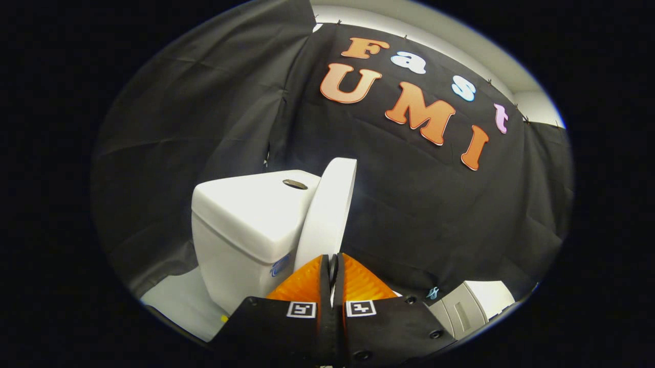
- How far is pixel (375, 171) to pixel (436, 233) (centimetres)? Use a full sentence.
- The distance from pixel (375, 171) to pixel (436, 233) is 67.2 cm.
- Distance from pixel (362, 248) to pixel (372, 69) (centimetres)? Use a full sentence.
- From pixel (372, 69) to pixel (362, 248) it is 152.5 cm.
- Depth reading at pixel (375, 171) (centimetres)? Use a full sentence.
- Judging by eye, pixel (375, 171) is 100.8 cm from the camera.
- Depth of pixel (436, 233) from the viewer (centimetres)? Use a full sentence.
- The camera is separated from pixel (436, 233) by 94.0 cm.
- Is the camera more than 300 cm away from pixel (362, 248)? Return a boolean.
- False
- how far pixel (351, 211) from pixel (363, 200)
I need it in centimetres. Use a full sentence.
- A straight line from pixel (351, 211) to pixel (363, 200) would be 12.2 cm long.
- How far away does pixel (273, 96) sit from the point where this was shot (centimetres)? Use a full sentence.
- Pixel (273, 96) sits 96.5 cm from the camera.
